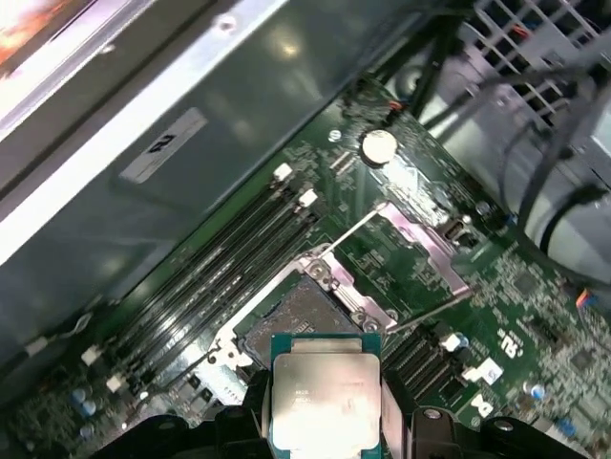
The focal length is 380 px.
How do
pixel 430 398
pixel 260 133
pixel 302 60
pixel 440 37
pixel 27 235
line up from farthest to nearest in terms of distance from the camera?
pixel 440 37
pixel 430 398
pixel 260 133
pixel 302 60
pixel 27 235

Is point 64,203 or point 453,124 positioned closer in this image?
point 64,203

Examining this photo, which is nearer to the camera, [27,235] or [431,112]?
[27,235]

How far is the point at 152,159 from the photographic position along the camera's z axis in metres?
0.120

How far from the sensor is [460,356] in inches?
8.35

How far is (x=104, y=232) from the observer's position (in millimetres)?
139

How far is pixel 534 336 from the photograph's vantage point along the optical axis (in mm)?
232

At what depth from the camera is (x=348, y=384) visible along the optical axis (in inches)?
6.00

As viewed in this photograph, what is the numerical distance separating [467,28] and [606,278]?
18.7 centimetres

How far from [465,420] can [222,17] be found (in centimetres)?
24.8

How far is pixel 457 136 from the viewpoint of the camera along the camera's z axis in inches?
9.83

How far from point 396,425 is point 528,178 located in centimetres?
20.0

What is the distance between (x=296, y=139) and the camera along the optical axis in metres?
0.233

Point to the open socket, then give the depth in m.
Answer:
[297, 316], 0.224 m

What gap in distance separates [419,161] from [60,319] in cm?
21.7

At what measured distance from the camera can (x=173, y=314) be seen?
0.226m

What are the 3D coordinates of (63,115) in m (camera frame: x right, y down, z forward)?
(-0.050, -0.025, 0.077)

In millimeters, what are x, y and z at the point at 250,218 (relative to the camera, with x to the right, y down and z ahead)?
(-32, -10, 228)
